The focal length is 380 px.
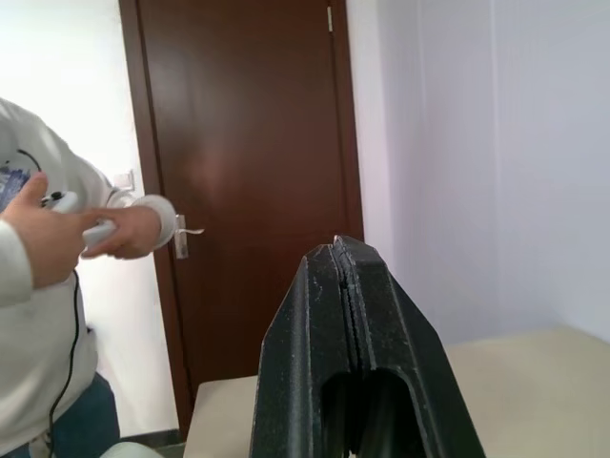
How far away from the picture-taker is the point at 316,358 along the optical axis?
6.0 centimetres

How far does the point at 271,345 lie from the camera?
0.220 ft

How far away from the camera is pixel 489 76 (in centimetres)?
86.9

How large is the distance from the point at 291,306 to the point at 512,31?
3.174ft

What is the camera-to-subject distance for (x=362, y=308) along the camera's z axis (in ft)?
0.22

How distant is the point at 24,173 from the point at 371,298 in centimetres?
57.9

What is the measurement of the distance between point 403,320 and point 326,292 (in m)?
0.01

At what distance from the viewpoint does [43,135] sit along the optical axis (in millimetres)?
545

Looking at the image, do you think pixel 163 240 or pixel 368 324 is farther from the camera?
pixel 163 240

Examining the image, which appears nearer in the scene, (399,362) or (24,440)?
(399,362)

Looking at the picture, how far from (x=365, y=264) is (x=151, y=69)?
1.35 meters

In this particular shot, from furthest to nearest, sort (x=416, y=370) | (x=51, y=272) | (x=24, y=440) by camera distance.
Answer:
(x=24, y=440)
(x=51, y=272)
(x=416, y=370)

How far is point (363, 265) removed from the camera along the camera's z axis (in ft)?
0.25

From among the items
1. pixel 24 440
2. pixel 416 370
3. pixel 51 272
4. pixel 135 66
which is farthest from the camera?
pixel 135 66

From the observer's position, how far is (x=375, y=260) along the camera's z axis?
7.8cm

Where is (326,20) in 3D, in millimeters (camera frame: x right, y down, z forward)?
(86, -710, 1267)

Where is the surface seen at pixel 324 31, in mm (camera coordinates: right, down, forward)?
(80, -672, 1271)

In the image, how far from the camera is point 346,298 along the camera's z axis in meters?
0.07

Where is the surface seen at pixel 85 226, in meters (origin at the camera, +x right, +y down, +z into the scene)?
(-0.238, -0.004, 0.413)

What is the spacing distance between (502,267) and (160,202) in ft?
2.56

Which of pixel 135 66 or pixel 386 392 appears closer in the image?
pixel 386 392

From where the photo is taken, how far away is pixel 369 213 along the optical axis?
1358mm

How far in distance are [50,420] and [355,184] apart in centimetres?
106.2
